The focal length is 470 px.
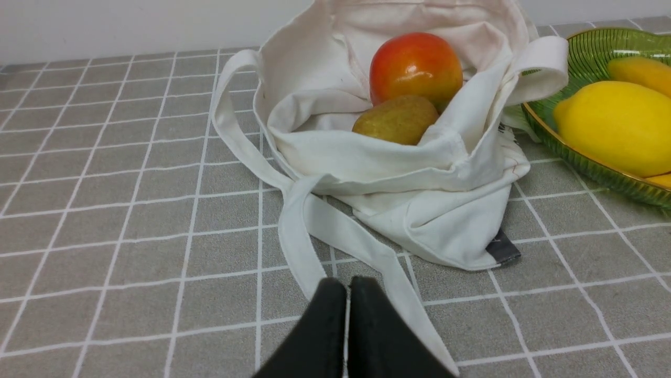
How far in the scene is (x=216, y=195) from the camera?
1.145 feet

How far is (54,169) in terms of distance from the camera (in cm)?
37.6

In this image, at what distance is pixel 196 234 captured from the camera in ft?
1.052

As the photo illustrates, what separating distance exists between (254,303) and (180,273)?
0.055 metres

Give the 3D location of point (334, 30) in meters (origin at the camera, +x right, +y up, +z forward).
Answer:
(-0.002, 0.135, 0.388)

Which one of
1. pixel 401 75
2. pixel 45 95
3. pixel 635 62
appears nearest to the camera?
pixel 401 75

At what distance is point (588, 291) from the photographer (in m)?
0.277

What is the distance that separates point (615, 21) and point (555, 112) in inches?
12.37

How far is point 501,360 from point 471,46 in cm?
23.9

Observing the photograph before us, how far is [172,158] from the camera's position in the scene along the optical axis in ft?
1.255

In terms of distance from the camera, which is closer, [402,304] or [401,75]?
[402,304]

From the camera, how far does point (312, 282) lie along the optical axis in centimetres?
26.1

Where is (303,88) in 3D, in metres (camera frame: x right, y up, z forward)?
(-0.028, 0.087, 0.387)

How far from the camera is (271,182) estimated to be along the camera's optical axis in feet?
1.078

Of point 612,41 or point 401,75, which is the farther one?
point 612,41

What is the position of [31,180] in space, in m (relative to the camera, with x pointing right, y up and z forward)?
(-0.236, 0.011, 0.366)

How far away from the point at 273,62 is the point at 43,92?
0.262 m

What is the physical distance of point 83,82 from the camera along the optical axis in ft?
1.579

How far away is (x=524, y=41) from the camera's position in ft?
1.035

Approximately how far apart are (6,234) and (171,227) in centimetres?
11.1

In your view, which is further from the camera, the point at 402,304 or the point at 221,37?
the point at 221,37

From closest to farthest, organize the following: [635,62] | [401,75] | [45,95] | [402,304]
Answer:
[402,304]
[401,75]
[635,62]
[45,95]

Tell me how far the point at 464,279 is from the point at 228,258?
148 millimetres
